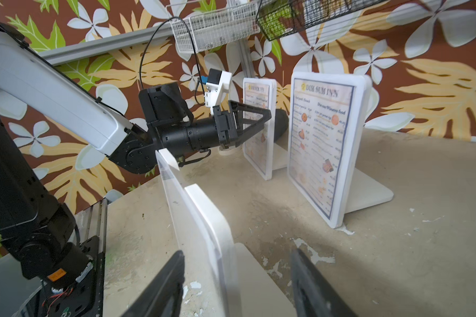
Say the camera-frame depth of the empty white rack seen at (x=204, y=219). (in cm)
9.7 centimeters.
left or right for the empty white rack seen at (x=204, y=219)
Left.
